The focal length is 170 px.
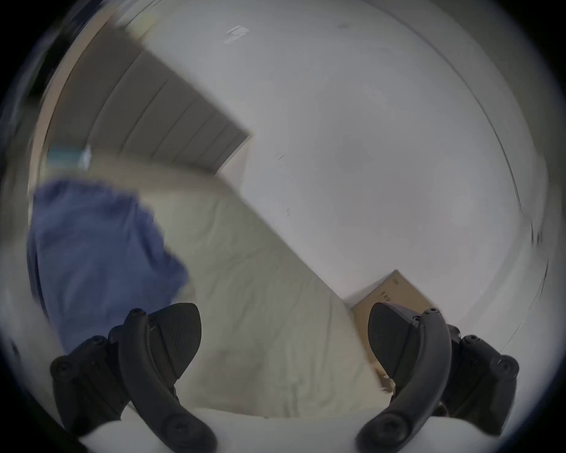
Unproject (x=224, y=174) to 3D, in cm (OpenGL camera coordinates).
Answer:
(-44.0, 39.3, -122.3)

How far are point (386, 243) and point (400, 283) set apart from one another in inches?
12.63

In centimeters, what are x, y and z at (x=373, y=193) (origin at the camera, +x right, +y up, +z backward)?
(64.0, 23.7, -110.2)

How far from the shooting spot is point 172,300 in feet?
0.969

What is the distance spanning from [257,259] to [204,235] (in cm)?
26.2

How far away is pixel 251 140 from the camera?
1157mm

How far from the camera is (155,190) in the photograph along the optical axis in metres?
0.480

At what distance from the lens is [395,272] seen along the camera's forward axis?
1.164 m

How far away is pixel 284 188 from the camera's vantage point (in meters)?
1.187

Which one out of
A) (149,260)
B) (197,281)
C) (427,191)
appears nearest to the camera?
(149,260)

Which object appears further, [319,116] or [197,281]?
[319,116]

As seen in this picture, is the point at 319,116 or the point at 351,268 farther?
the point at 351,268

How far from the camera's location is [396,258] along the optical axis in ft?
3.774

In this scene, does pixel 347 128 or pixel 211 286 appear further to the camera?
pixel 347 128

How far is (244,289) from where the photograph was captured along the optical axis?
1.690ft

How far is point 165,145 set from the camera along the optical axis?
0.579 m

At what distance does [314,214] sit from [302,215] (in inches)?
3.36

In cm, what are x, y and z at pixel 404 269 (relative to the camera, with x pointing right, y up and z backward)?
(98.1, -34.5, -115.4)

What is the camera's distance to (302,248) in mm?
1237

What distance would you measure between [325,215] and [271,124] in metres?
0.773

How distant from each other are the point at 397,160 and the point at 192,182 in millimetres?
1339

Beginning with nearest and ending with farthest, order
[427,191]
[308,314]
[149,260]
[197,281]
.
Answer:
[149,260] → [197,281] → [308,314] → [427,191]

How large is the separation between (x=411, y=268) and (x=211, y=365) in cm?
149.4
